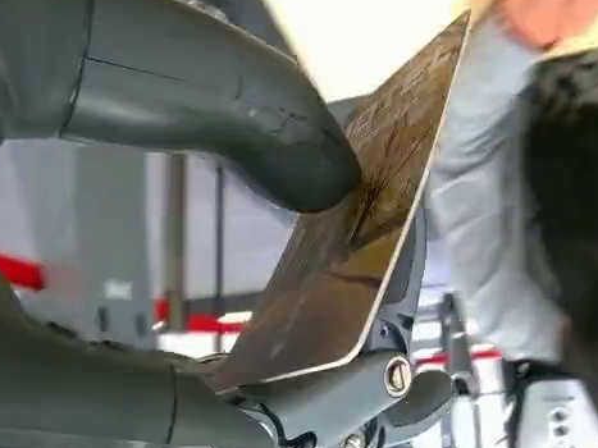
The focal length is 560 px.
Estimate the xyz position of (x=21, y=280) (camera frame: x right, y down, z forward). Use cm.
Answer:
(-48.5, 10.2, 100.1)

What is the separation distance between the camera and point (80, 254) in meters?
1.012

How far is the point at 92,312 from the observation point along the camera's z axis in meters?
0.994

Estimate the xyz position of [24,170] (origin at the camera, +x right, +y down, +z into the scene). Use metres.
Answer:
(-0.529, -0.101, 1.118)

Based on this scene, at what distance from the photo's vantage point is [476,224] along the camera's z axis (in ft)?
2.211

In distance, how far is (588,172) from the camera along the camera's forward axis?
2.126 ft

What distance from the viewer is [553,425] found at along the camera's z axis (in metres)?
1.575

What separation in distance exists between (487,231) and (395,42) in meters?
0.263

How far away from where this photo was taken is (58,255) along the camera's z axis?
1.023m

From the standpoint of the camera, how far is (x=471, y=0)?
490mm

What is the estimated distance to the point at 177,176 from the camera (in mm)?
1525

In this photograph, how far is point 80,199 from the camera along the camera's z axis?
1051 millimetres

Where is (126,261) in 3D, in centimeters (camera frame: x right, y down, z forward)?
(-33.6, 7.6, 110.7)
